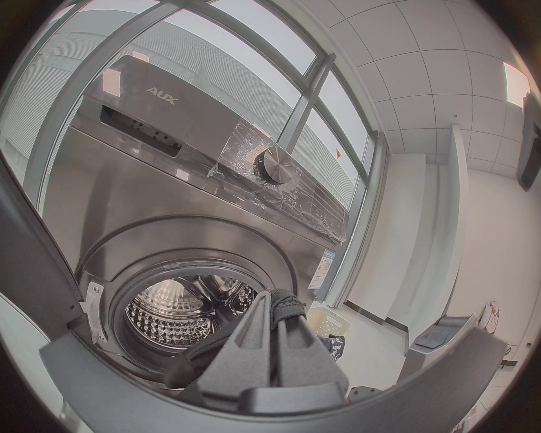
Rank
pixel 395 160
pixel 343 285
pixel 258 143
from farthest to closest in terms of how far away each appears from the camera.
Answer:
pixel 395 160 → pixel 343 285 → pixel 258 143

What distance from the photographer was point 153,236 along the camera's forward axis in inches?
6.15

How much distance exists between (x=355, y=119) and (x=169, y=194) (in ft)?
8.090

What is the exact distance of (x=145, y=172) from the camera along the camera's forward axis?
13.2 centimetres

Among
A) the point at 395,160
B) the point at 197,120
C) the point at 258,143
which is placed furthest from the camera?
the point at 395,160

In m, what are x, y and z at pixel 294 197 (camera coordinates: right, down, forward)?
(0.041, -0.033, 0.250)

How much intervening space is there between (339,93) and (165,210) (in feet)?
7.200

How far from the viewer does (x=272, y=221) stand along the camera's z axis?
0.239 meters

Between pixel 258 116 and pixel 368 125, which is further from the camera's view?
pixel 368 125

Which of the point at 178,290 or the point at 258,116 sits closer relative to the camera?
the point at 178,290

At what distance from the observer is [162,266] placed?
16.3 cm

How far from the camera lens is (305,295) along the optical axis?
1.121 ft

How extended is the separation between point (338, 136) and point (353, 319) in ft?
7.653

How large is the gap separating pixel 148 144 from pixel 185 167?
5.2 cm

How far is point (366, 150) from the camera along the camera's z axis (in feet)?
6.647

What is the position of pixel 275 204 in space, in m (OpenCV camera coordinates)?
(0.008, -0.019, 0.234)

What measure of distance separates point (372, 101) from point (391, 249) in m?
2.140

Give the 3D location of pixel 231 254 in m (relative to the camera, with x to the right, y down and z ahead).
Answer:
(-0.062, 0.060, 0.225)

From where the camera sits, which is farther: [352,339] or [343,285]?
[343,285]

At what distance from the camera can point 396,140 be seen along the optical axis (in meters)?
1.822

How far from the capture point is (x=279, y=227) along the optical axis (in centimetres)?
25.0

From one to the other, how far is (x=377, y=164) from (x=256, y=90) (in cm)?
202.5

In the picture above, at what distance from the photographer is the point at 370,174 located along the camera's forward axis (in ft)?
6.396
